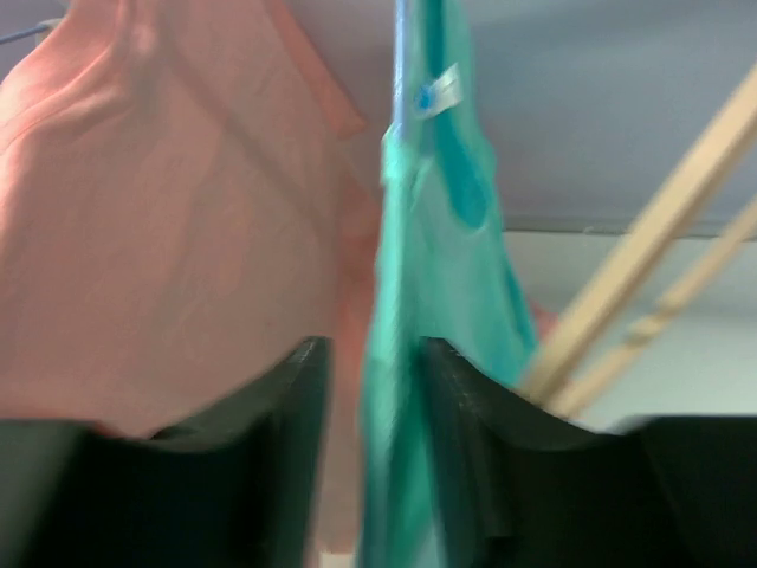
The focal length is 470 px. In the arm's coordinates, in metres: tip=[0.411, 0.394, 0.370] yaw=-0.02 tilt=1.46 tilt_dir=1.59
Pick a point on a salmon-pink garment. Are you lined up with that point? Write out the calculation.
Salmon-pink garment: pixel (191, 224)
Going straight down, the gripper lands at: (497, 515)
Error right in the picture: about -0.122 m
Error up in the picture: about 0.112 m
Picture right, in the arm's axes = (cos(yaw), sin(yaw)) = (cos(-0.02), sin(-0.02)) = (1.000, -0.020)
Picture up, in the arm's axes = (-sin(yaw), cos(yaw)) = (0.020, 1.000)
Move = error right * picture right + error up * picture up = -0.122 * (1.000, -0.020) + 0.112 * (0.020, 1.000) = (-0.120, 0.114) m
Goal = tip + move = (0.411, 0.394) + (-0.120, 0.114) = (0.291, 0.508) m
Distance to move = sqrt((-0.120)^2 + 0.114^2) = 0.166 m
Lined up (within 0.02 m)? 0.166 >= 0.02, so no
